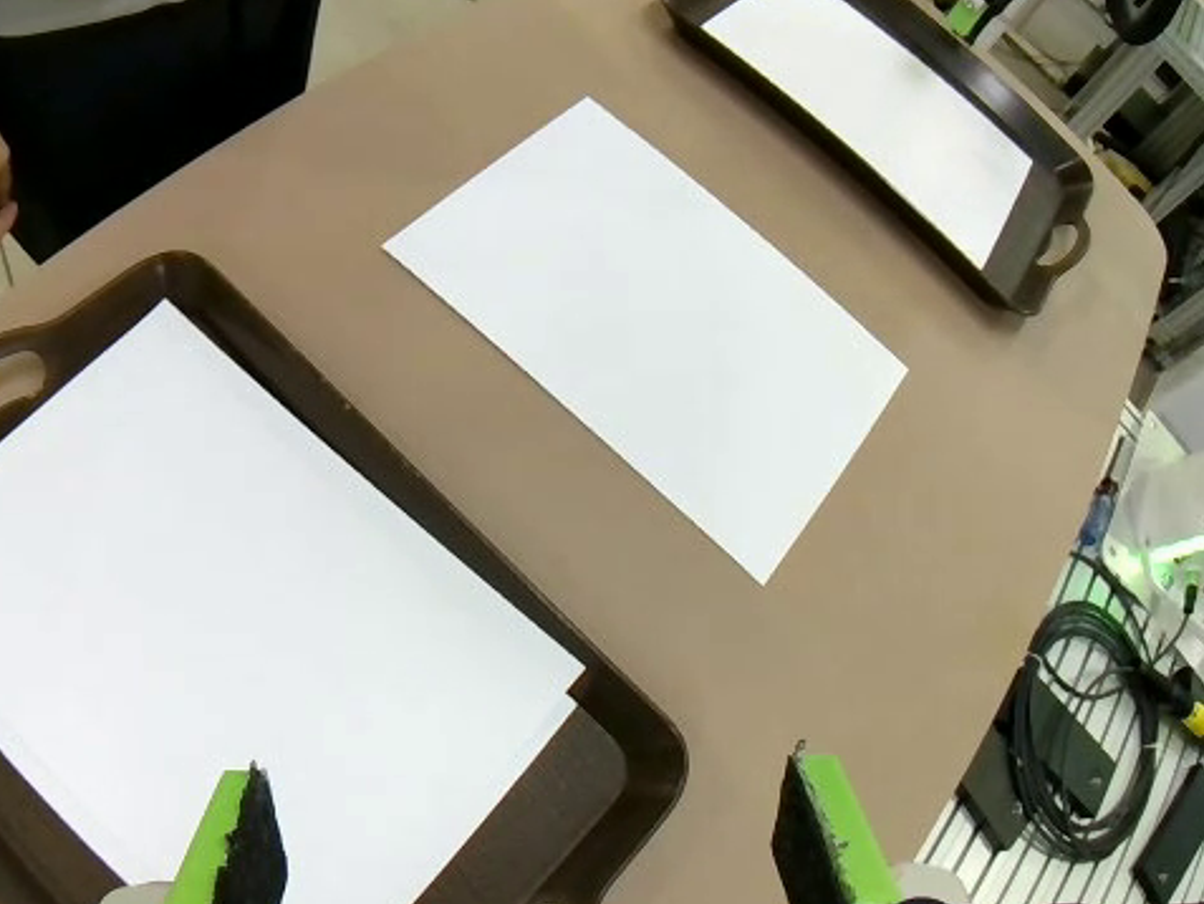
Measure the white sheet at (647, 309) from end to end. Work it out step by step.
Physical span ≈ 29.6 cm
Edges: (489, 167), (837, 478)
Span in pixels = √((837 - 489)² + (478 - 167)²) = 467 px
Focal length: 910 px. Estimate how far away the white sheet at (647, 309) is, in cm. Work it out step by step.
Distance from the camera = focal length · physical span / span in pixels = 910 · 29.6 / 467 = 57.7 cm
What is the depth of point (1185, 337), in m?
1.92
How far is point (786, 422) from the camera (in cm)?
54.5
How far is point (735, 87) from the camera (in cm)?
65.3
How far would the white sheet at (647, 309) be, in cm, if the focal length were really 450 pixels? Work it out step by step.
Distance from the camera = focal length · physical span / span in pixels = 450 · 29.6 / 467 = 28.5 cm
